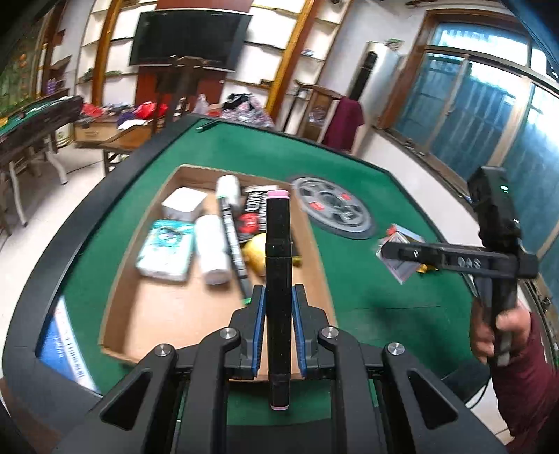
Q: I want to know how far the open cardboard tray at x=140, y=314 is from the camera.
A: 16.1 centimeters
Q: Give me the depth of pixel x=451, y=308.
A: 31.0 centimeters
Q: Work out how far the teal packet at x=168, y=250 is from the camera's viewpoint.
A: 20.5 centimeters
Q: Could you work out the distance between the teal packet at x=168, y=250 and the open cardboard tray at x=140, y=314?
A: 7.5 centimeters
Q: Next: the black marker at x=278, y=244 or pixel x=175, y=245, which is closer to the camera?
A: the black marker at x=278, y=244
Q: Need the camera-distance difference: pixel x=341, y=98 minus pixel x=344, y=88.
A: -60.8 centimeters
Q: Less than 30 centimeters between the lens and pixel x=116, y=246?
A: yes
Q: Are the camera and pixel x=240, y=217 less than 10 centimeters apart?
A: no
